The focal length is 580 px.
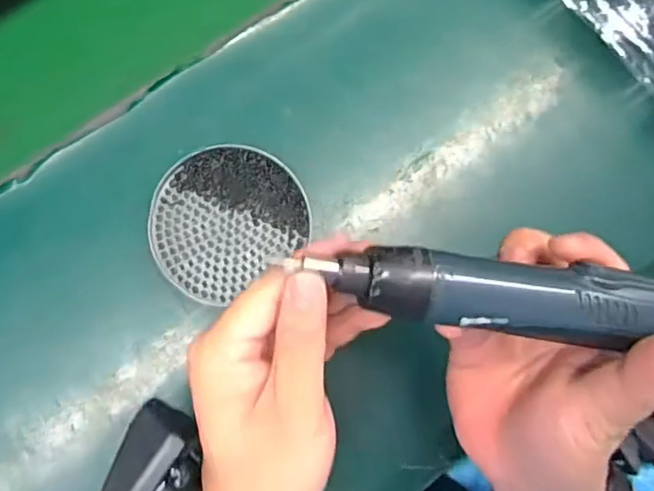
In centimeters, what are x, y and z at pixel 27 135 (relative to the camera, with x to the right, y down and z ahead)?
(-25.2, -9.1, 44.3)

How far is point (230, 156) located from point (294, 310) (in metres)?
0.183

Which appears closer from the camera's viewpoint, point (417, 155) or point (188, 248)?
point (188, 248)

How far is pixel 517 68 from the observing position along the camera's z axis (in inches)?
18.56

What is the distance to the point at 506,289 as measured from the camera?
0.272m

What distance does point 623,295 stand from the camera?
0.286 metres

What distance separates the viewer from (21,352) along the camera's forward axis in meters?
0.399

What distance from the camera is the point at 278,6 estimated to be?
0.445m

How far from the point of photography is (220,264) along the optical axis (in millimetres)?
411

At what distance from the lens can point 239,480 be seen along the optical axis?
10.70 inches

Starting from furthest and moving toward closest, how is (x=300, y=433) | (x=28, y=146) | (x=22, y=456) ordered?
1. (x=28, y=146)
2. (x=22, y=456)
3. (x=300, y=433)

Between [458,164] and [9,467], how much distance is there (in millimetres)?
389

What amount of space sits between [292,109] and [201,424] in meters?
0.243

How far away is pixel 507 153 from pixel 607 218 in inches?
3.23

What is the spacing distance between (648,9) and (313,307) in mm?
343

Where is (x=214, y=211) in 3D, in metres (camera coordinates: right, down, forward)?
(-0.083, -0.025, 0.414)

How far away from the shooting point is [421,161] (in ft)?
1.489

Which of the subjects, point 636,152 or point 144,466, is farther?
point 636,152

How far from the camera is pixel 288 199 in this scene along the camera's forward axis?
1.374 feet

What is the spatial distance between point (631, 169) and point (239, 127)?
0.953 ft

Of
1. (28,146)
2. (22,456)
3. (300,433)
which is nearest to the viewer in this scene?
(300,433)

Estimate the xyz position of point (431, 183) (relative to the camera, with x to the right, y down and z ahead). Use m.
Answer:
(0.076, -0.050, 0.455)

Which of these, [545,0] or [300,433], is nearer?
[300,433]
